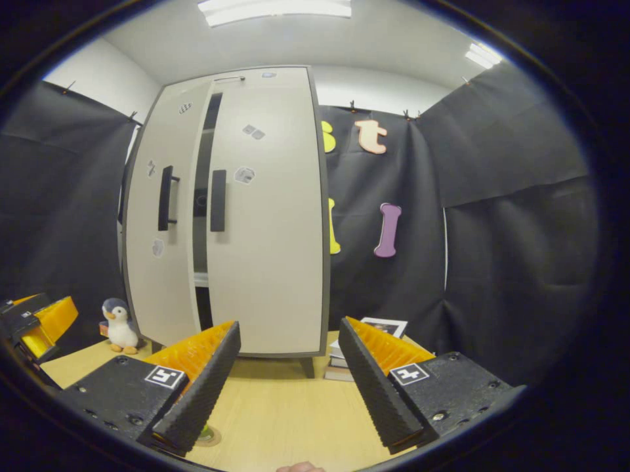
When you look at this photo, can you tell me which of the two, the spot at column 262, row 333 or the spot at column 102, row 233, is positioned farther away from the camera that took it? the spot at column 102, row 233
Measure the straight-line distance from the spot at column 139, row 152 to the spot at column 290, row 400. 820 millimetres
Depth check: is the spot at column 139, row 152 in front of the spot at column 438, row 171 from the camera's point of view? yes
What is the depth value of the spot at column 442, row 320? 968 millimetres
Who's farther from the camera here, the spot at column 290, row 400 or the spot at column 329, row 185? the spot at column 329, row 185
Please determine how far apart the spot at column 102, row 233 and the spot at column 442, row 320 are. 1779 millimetres
